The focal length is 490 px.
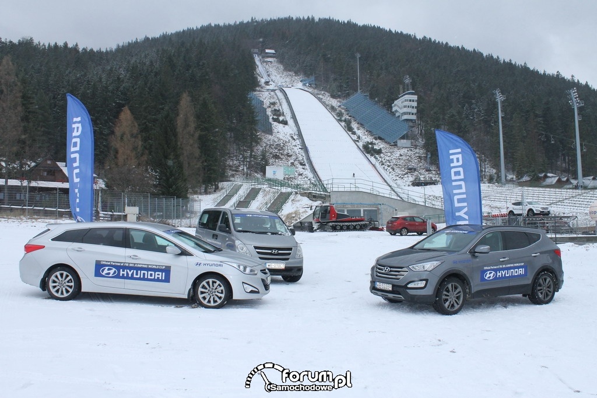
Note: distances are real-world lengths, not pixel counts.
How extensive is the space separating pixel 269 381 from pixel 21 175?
54.7m

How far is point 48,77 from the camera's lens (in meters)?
73.7

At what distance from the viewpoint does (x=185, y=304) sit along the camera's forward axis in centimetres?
929

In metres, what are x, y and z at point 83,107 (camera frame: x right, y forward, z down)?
(-7.80, 17.88, -3.32)

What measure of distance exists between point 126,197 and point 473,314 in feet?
98.9

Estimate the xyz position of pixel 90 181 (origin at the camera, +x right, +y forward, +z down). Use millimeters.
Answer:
(-7450, 17703, -637)

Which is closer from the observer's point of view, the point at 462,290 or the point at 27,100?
the point at 462,290

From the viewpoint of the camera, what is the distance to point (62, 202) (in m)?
33.4

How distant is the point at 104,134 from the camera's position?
206ft

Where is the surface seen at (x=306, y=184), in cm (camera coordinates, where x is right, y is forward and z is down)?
(93, 5825, -168)

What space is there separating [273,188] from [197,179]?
27.7ft

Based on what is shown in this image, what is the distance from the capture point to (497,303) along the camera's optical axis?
10219 millimetres

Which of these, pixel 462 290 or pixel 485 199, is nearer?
pixel 462 290

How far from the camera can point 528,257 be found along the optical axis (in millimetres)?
9930

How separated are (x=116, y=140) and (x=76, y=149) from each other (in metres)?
36.2

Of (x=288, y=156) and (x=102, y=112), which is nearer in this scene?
(x=102, y=112)

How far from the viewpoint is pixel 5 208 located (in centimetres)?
3331

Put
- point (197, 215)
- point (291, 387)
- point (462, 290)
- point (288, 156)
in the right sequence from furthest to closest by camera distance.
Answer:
point (288, 156) → point (197, 215) → point (462, 290) → point (291, 387)

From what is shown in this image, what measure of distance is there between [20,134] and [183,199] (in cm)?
2013

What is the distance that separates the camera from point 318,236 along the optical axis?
97.7ft

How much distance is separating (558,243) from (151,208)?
85.4 feet

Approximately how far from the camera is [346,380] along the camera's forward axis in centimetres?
541

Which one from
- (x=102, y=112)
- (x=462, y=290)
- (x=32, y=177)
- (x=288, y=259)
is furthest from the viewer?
(x=102, y=112)
